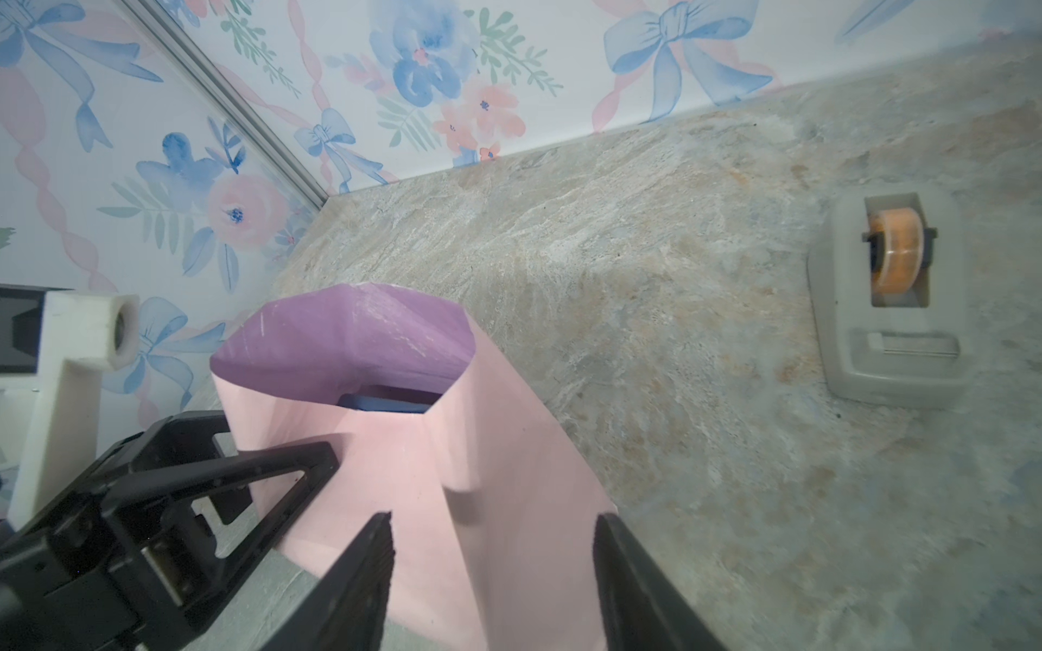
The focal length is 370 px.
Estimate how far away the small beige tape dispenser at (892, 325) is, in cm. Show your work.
Actual size ≈ 12.4 cm
Opposite edges: (878, 185), (900, 405)
Apparent size = √((900 - 878)² + (405 - 185)²) = 221 px
Depth = focal length · actual size / apparent size = 370 · 12.4 / 221 = 20.8 cm
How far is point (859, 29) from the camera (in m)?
0.34
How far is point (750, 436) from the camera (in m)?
0.23
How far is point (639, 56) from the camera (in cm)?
41.0
